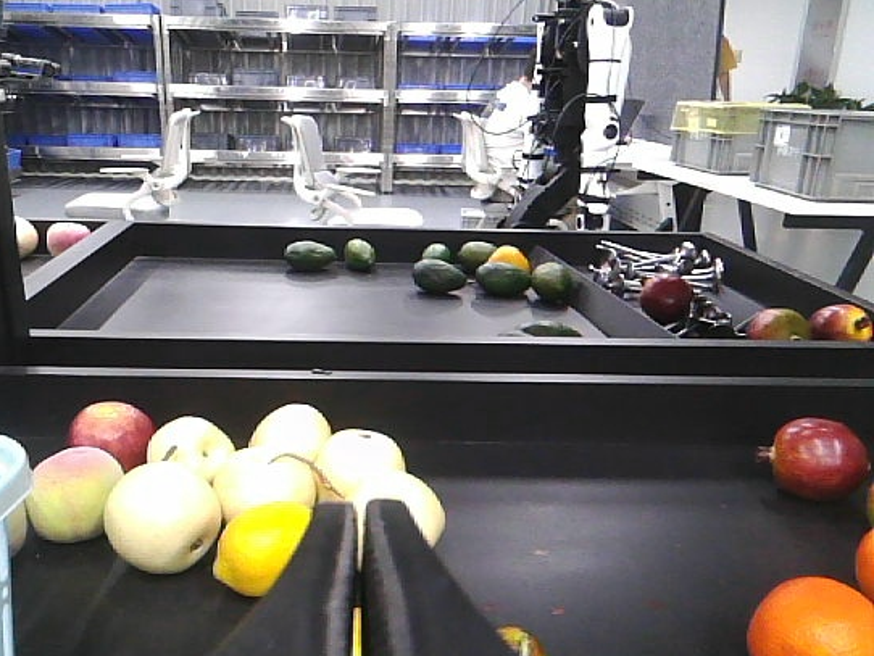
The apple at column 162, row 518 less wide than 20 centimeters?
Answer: yes
